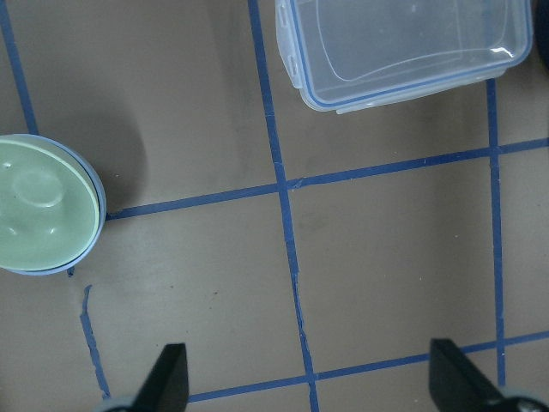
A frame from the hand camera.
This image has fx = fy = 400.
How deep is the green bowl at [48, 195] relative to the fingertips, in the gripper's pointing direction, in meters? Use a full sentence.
Ignoring sideways offset, the green bowl at [48, 195] is ahead of the fingertips along the tool axis by 0.255 m.
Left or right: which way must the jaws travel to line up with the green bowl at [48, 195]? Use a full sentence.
To grasp the green bowl at [48, 195], the jaws have to slide left.
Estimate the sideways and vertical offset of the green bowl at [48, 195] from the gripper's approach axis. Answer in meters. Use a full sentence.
The alignment correction needed for the green bowl at [48, 195] in the tool frame is 0.247 m to the left and 0.041 m up.
